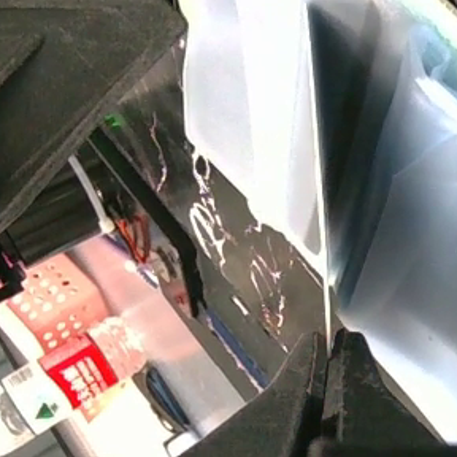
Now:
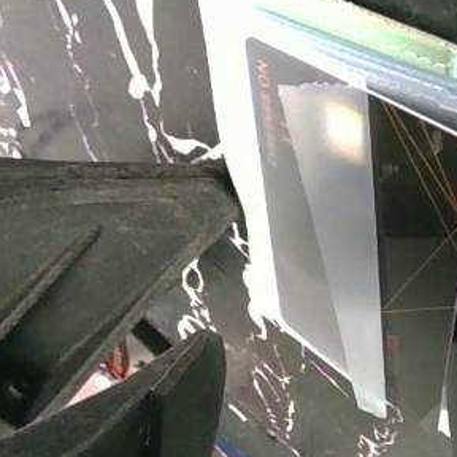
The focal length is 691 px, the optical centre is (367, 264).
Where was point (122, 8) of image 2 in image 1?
out of view
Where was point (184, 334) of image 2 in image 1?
[195, 222]
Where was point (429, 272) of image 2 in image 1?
moved
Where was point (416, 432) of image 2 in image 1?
hidden
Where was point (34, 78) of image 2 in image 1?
out of view
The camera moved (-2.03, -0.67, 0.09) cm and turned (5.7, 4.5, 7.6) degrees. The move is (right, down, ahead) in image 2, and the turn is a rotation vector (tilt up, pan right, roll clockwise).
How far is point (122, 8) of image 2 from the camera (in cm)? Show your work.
In image 1: out of view, so can't triangulate
Depth by eye ≈ 17.8 cm
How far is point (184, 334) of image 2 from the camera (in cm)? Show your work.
In image 1: (195, 222)
Lens distortion: small
Corrected for the turn = (195, 222) rotated by (-5.7, -4.5, -7.6) degrees = (137, 318)
Shift in x = 137 - 184 = -47 px
Pixels from centre = 137 - 367 = -230 px
Depth = (focal length * move right - pixels from centre * move ahead) / shift = (691 * (-2.03) - (-230) * 0.09) / (-47) = (-1402.73 - (-20.7)) / (-47) = -1382.03 / (-47) = 29.4 cm
